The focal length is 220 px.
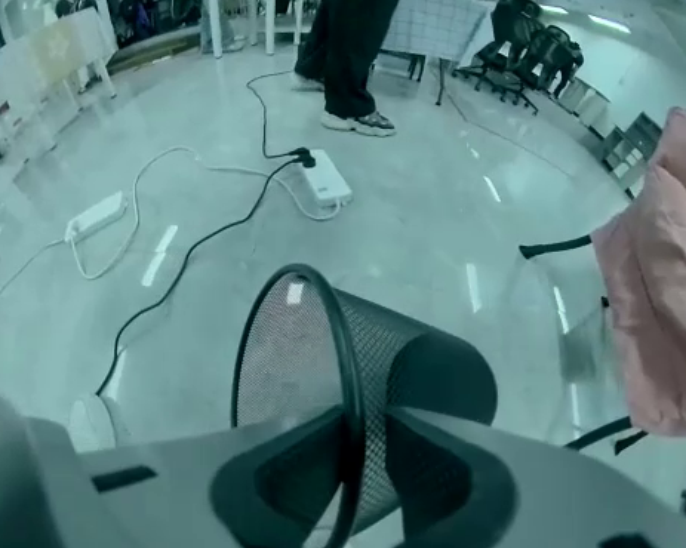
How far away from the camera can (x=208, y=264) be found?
46.2cm

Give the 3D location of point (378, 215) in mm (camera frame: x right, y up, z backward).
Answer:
(91, 155, -582)

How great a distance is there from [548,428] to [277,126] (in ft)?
4.134

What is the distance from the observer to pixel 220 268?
459 mm

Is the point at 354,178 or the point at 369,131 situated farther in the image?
the point at 369,131

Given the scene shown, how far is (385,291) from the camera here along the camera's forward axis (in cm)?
46.9

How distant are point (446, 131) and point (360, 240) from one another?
35.23 inches

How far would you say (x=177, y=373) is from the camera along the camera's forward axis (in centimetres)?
34.4

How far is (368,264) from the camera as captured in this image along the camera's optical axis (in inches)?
19.65

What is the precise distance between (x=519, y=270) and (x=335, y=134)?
0.778m

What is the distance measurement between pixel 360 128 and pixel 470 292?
72.3cm

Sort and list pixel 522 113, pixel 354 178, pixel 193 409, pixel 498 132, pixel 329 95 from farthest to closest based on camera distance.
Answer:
pixel 522 113
pixel 498 132
pixel 329 95
pixel 354 178
pixel 193 409

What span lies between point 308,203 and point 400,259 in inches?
10.71

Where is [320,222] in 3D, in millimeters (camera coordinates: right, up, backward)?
(-54, 124, -546)

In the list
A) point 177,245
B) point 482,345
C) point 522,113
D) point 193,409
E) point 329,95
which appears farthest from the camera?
point 522,113

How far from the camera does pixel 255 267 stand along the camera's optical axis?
46.8 cm

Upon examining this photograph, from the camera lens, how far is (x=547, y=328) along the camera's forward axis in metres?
0.466

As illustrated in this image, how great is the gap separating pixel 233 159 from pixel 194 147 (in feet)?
0.661

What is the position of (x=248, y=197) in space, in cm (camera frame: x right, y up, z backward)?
(-24.8, 20.1, -57.0)

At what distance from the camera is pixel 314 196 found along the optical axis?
56.5 cm

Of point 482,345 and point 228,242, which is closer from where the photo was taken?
point 482,345

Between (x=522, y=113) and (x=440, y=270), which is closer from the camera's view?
(x=440, y=270)

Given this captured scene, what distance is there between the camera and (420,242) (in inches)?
21.72
